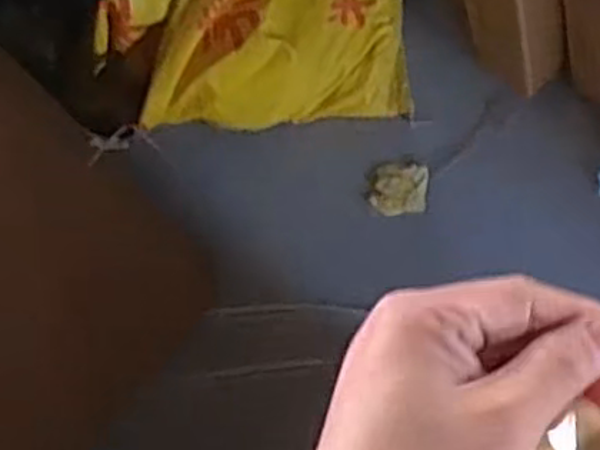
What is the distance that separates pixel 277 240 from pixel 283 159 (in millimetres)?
117

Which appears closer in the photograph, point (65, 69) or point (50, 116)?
point (50, 116)

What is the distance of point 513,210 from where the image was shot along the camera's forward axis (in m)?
1.279

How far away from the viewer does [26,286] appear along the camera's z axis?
1.109m

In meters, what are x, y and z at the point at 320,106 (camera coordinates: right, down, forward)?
(0.030, -0.169, 1.269)

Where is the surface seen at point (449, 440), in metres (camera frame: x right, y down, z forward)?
(0.044, 0.063, 0.259)

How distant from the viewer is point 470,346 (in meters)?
0.283

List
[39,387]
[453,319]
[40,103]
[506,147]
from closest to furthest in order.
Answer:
[453,319] → [40,103] → [39,387] → [506,147]

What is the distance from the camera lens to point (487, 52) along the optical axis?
4.101ft

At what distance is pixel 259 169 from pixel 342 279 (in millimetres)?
197

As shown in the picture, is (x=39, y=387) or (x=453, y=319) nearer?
(x=453, y=319)

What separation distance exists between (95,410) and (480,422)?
1.021m

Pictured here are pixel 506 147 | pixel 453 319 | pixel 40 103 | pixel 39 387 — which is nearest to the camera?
pixel 453 319

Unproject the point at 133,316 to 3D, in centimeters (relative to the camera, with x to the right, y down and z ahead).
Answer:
(-21.7, 12.0, 120.2)

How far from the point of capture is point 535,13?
1.140 m

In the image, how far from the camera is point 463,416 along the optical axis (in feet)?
0.857

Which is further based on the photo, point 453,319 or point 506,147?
point 506,147

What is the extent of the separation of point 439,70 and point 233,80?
0.330 meters

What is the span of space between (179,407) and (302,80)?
19.29 inches

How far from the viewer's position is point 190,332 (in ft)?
4.170

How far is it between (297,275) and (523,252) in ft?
1.082

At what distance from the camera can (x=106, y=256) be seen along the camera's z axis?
45.32 inches

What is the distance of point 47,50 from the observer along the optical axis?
1275 mm
